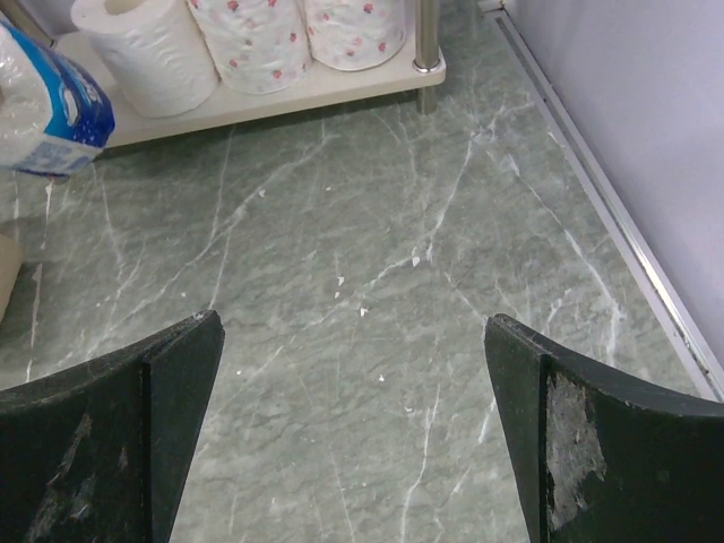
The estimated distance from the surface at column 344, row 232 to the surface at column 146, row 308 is 21.9 cm.
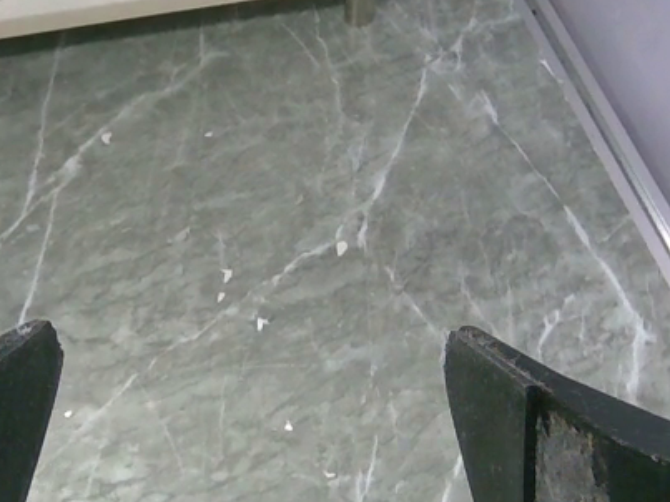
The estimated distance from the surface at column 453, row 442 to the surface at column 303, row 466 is 8.8 cm.
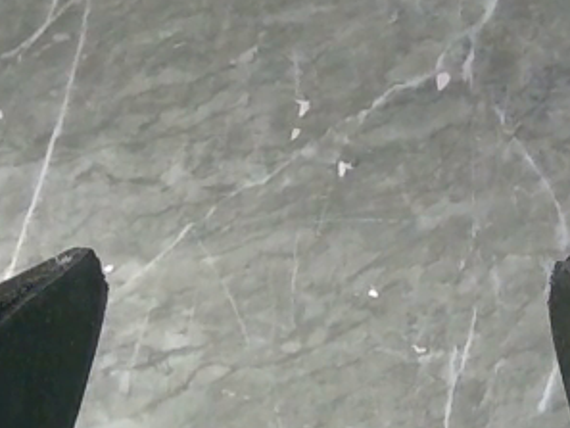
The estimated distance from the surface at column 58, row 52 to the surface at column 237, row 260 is 15.6 cm.
